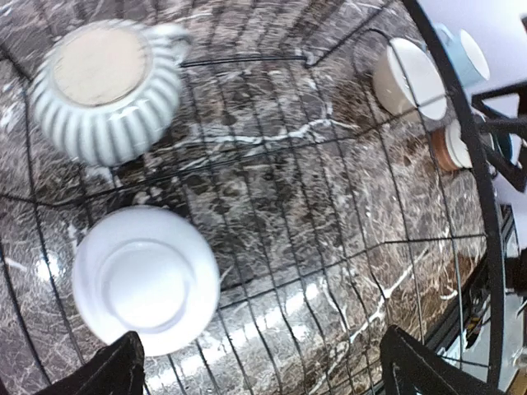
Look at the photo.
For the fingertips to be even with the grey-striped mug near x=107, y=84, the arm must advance 80 mm.
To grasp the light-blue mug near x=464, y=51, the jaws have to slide right.
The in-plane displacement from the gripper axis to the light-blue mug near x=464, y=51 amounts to 282 mm to the right and 159 mm up.
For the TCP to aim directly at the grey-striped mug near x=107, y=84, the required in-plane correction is 83 mm to the left and 91 mm up.
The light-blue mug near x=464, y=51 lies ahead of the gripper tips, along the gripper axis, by 277 mm.
